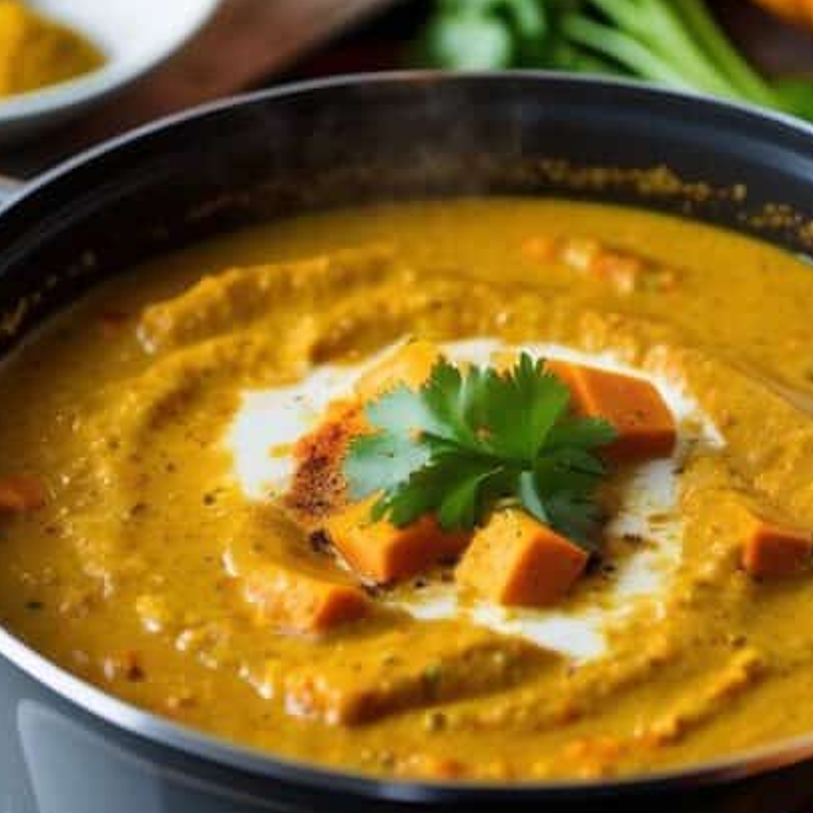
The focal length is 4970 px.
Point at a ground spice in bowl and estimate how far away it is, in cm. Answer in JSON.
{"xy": [5, 53], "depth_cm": 113.2}
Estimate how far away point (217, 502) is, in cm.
93.2
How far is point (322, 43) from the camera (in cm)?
118.0
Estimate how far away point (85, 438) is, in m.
0.947
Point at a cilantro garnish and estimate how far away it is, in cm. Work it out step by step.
Location: (480, 450)
Endpoints: (350, 446), (597, 452)
Size in pixels = sqrt((597 - 350)^2 + (452 - 446)^2) = 247 px
True size: about 4.5 cm
Depth = focal length * true size / size in pixels = 4970 * 4.5 / 247 = 90.5 cm
